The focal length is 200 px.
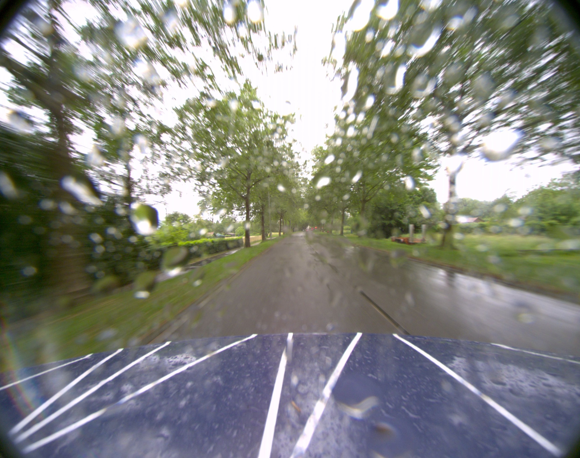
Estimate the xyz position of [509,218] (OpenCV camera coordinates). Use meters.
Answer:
(37.70, -2.23, 35.16)

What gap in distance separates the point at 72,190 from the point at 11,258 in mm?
5091

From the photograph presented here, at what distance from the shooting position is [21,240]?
7221 millimetres

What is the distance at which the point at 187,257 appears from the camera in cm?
2092

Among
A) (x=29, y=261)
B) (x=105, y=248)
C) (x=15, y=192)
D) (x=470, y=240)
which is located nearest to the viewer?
(x=15, y=192)

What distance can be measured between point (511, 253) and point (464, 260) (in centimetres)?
1068

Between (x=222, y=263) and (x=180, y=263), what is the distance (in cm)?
1162

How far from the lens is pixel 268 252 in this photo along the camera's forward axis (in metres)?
15.7

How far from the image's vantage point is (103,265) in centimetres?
1031

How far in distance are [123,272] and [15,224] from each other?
5.78 metres

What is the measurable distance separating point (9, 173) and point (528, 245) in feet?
91.0

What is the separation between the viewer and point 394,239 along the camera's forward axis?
28160 millimetres

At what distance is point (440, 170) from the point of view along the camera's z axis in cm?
1576

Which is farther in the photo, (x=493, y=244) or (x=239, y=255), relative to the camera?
(x=493, y=244)

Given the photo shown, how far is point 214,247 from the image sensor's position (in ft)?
89.4

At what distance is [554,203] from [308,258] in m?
41.2

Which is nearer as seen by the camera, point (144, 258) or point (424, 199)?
point (144, 258)

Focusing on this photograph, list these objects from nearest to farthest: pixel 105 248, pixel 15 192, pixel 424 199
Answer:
1. pixel 15 192
2. pixel 105 248
3. pixel 424 199

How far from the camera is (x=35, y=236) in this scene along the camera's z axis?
7617 mm

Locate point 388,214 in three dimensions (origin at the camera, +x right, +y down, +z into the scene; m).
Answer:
(18.49, -3.26, 38.55)

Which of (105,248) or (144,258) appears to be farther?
(144,258)

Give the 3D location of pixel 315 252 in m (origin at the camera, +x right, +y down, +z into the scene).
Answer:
(1.74, 1.47, 14.37)

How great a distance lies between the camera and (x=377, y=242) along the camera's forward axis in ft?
55.6
